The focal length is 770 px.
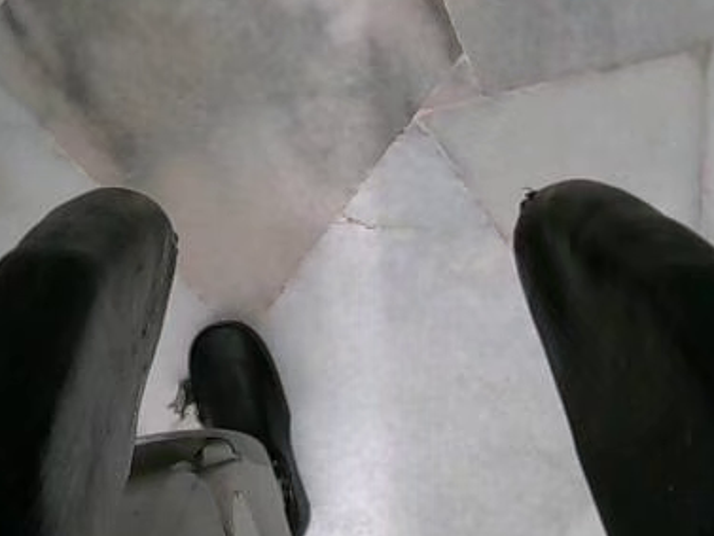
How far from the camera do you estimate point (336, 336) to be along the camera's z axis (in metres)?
0.636

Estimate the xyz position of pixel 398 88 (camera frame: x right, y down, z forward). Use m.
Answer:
(0.034, -0.147, 0.633)

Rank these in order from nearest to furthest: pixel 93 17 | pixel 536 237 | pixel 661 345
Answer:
pixel 661 345 < pixel 536 237 < pixel 93 17

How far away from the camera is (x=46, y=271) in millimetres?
71

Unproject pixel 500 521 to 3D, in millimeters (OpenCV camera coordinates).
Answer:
(124, 218, 651)

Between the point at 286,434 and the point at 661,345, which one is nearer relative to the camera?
the point at 661,345

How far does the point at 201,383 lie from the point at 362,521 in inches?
7.22

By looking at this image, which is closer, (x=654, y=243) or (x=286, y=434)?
(x=654, y=243)

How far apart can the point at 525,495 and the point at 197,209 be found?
1.209 ft

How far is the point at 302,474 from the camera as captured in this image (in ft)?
2.093

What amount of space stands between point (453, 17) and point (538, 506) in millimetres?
418

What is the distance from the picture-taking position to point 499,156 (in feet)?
2.104

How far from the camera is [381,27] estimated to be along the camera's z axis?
0.630 metres

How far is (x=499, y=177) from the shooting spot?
642mm

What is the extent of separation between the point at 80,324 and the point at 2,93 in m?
0.619

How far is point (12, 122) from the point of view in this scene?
610 millimetres

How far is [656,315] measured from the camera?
69 mm

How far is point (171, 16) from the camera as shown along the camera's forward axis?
61.6cm

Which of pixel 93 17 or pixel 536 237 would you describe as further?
pixel 93 17

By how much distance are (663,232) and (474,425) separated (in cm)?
58.8

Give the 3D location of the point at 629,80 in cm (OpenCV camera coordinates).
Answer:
(22.7, -15.6, 64.9)

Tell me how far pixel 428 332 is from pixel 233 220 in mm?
187

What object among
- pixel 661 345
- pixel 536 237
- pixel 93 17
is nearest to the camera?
pixel 661 345
